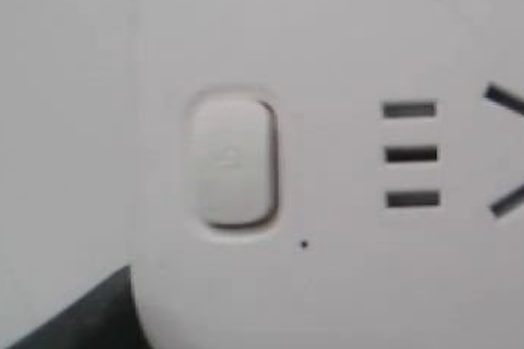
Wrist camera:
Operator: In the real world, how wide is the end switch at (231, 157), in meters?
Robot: About 0.011 meters.
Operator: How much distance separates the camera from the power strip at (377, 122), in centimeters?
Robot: About 9.8 centimeters.
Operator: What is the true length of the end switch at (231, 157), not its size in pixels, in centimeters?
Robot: About 1.8 centimeters.
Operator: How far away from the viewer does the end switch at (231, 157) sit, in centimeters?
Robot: About 9.9 centimeters.
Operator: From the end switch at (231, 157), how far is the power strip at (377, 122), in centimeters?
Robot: About 2.0 centimeters.
